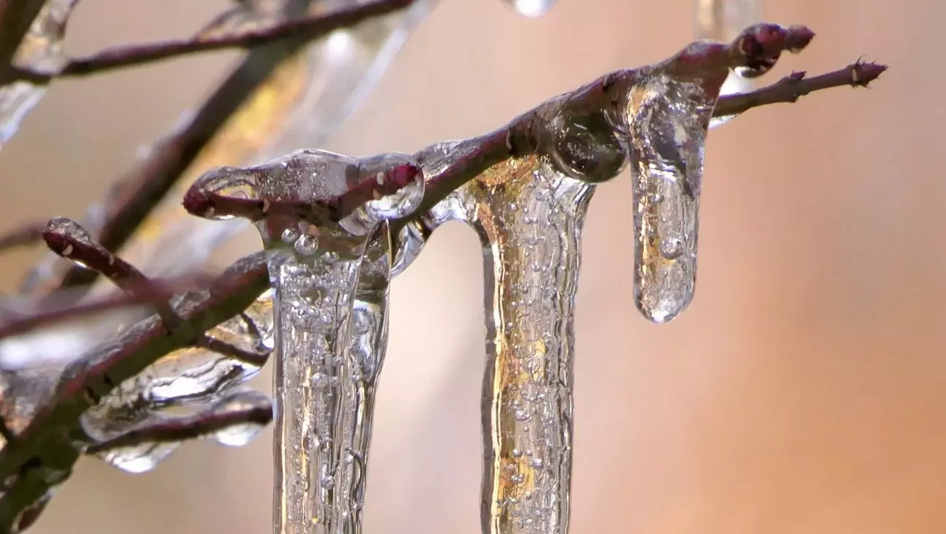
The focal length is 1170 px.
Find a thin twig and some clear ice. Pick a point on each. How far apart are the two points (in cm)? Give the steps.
Thin twig: pixel (298, 209), depth ≈ 12.2 cm
Clear ice: pixel (528, 306), depth ≈ 14.3 cm
Gap across the image ≈ 2.7 cm
Depth gap = 14.3 - 12.2 = 2.1 cm
Total distance = √(gap across the image² + depth gap²) = √(2.7² + 2.1²) = 3.4 cm
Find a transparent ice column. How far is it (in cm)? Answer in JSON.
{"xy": [666, 186], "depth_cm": 11.8}
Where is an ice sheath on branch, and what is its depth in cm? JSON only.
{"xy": [320, 315], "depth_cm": 12.9}
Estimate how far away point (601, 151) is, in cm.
12.9
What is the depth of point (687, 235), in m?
0.119
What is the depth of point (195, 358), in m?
0.173
